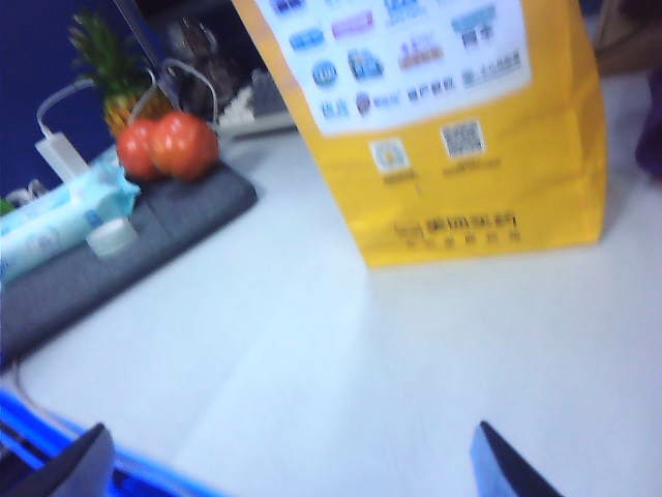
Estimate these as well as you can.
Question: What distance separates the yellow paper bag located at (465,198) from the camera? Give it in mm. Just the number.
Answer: 277

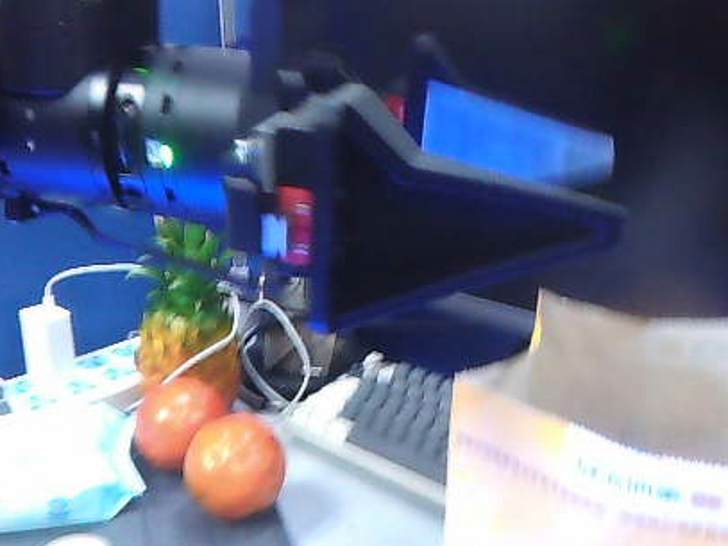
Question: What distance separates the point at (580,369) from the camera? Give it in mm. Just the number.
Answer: 336

